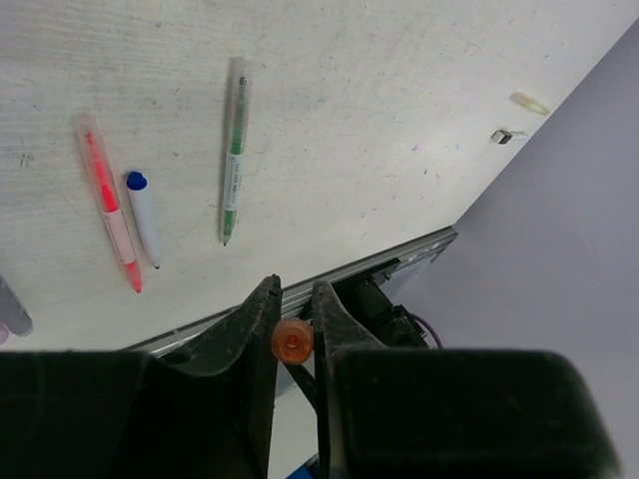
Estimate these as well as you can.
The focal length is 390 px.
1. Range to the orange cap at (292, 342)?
Looks like 12.0 cm.
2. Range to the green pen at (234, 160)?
Looks like 22.4 cm.
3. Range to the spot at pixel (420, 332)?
Looks like 54.3 cm.
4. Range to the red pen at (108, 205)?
Looks like 19.3 cm.
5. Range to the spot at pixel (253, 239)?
Looks like 32.3 cm.
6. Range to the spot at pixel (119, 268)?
Looks like 24.8 cm.
